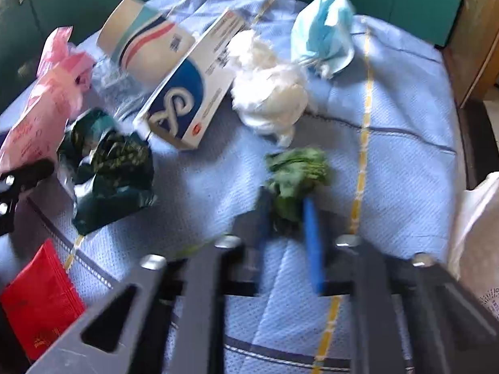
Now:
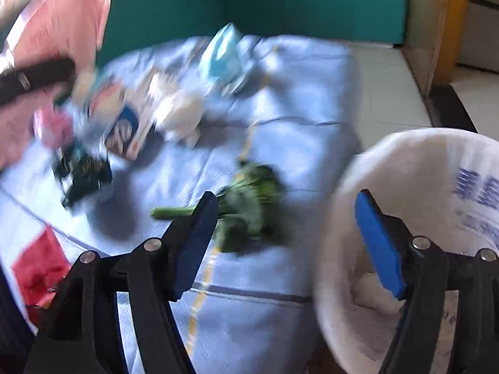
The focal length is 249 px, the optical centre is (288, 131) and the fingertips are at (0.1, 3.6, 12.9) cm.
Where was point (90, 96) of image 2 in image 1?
[128, 36]
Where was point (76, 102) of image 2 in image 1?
[105, 44]
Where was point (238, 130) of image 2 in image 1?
[348, 132]
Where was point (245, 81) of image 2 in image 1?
[347, 64]
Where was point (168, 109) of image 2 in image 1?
[268, 88]
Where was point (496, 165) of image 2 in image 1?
out of view
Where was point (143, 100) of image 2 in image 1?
[212, 60]
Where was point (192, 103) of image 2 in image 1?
[297, 85]
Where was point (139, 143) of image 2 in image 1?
[202, 126]
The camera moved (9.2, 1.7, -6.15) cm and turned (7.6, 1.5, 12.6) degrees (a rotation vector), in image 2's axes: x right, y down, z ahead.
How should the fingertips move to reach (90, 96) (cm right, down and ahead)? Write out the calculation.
Same point in image 1: (128, 36)
Lens distortion: too large to triangulate
Depth by eye ≈ 21.5 cm
Right of the camera ≈ -22.8 cm
Down from the camera ≈ -4.0 cm
Offset = (right, down, depth) - fingertips = (-22.8, -4.0, 21.5) - (0.1, 3.6, 12.9) = (-22.9, -7.6, 8.6) cm
Between the fingers? no
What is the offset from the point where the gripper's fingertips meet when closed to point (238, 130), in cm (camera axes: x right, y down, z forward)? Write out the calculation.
Same point in image 1: (348, 132)
Lens distortion: small
Without the rotation = (348, 132) rotated by (-7.6, -1.5, -12.6) degrees = (344, 152)
Disparity in x = 344 - 238 = 106 px
Pixels from centre = 344 - 288 = 56 px
Depth = (focal length · move right - pixels from centre · move ahead) / disparity = (249 · 9.2 - 56 · (-6.15)) / 106 = (2290.8 - (-344.4)) / 106 = 2635.2 / 106 = 24.9 cm
Right of the camera = (x - centre x) · depth / focal length = (238 - 288) · 24.9 / 249 = -5.0 cm
Down from the camera = (y - centre y) · depth / focal length = (130 - 131) · 24.9 / 249 = -0.1 cm
Offset = (right, down, depth) - fingertips = (-5.0, -0.1, 24.9) - (0.1, 3.6, 12.9) = (-5.1, -3.7, 12.0) cm
Between the fingers? no
